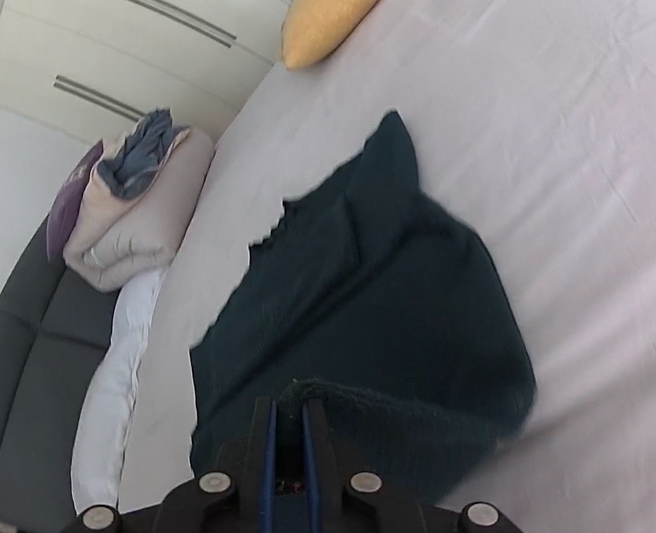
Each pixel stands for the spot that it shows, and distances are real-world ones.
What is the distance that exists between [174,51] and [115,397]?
7.031 feet

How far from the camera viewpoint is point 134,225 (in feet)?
4.17

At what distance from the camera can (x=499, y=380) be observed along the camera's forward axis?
189 mm

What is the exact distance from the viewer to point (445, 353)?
0.755 ft

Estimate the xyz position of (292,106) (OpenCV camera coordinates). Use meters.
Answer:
(-0.076, -0.375, 0.847)

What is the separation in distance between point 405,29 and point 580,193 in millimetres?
449

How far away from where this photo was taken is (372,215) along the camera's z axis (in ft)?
1.16

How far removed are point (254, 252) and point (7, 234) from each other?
208.9 cm

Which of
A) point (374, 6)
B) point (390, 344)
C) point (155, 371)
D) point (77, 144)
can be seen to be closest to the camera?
point (390, 344)

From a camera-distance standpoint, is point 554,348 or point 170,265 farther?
point 170,265

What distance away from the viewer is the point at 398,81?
0.45 m

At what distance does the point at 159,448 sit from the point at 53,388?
97.7 centimetres

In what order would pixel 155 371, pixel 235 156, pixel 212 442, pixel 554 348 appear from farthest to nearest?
pixel 235 156 → pixel 155 371 → pixel 212 442 → pixel 554 348

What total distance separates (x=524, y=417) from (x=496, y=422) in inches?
0.59

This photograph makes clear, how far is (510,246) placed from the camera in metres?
0.23

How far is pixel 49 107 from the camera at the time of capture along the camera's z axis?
2.11 m

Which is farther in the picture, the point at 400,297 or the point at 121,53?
the point at 121,53

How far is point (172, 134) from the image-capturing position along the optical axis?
1.46m

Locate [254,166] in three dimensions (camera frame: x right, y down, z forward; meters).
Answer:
(-0.169, -0.239, 0.886)

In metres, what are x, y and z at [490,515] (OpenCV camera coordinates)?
(0.036, 0.050, 0.064)

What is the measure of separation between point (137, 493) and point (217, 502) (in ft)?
2.79

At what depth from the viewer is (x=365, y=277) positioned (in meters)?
0.34

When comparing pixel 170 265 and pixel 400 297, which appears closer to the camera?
pixel 400 297
